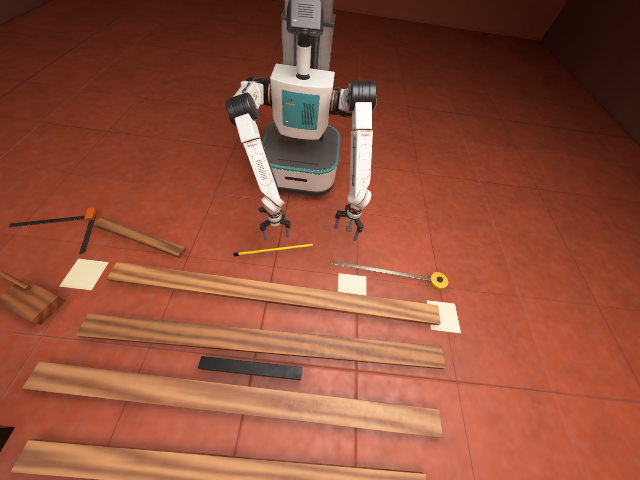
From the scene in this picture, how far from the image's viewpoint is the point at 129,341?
1171 mm

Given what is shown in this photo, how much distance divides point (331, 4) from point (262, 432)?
1846 millimetres

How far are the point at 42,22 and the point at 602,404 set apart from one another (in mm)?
5585

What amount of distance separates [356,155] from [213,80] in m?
2.202

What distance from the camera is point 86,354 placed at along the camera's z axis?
1130 mm

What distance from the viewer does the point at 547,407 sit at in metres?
1.185

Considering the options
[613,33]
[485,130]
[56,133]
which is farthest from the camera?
[613,33]

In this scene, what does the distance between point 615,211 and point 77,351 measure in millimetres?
3530

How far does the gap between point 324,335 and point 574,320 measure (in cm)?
142.8

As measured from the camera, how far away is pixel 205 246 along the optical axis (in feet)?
4.837

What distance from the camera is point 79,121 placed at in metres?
1.954

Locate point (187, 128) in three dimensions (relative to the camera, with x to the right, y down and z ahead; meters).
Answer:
(-1.055, -0.887, 2.027)

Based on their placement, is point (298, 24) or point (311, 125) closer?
point (298, 24)

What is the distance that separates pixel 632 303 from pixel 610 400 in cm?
69.0

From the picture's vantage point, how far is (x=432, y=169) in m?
2.032

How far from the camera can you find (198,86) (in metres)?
2.366

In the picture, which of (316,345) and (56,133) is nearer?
(316,345)

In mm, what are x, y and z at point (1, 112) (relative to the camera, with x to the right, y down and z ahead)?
(-2411, -965, 1928)

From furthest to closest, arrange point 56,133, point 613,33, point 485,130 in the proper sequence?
point 613,33, point 485,130, point 56,133

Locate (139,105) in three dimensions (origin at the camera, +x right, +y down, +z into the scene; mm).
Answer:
(-1510, -1125, 2130)

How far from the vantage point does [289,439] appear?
1.035 metres

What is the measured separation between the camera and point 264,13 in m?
3.484
